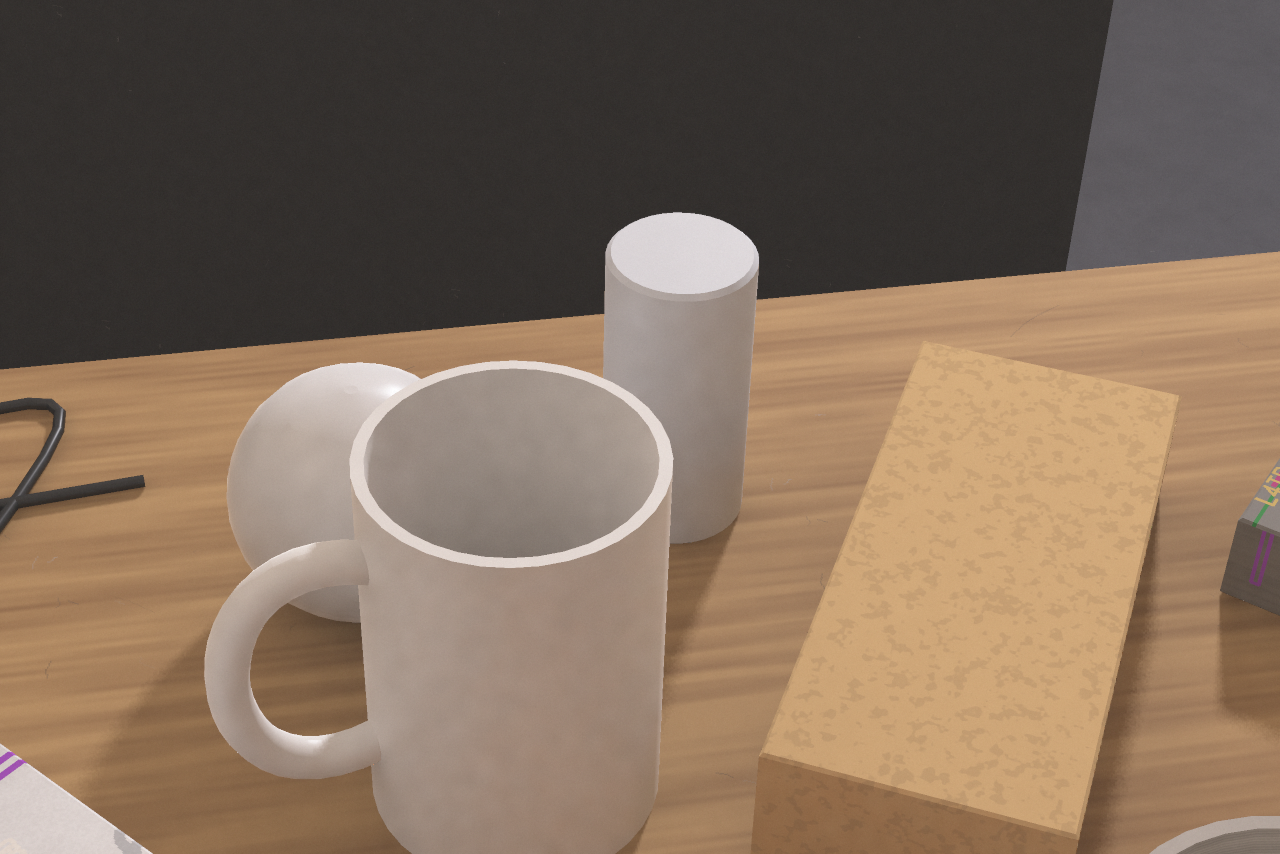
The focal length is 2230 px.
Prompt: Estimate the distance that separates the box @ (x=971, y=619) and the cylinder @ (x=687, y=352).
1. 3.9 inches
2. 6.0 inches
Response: 1

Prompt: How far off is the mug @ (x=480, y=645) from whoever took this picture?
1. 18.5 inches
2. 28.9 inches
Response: 1

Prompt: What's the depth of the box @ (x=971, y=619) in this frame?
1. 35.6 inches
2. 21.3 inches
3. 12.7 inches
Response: 2

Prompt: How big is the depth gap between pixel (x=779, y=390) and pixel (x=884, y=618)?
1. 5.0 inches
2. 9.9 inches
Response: 1

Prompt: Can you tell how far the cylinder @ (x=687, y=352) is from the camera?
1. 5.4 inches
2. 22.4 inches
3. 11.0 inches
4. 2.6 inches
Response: 2

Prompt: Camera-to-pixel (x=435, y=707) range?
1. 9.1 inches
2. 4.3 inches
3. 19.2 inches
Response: 3

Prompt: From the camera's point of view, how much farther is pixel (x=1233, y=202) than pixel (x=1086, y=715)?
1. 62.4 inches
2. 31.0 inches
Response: 1

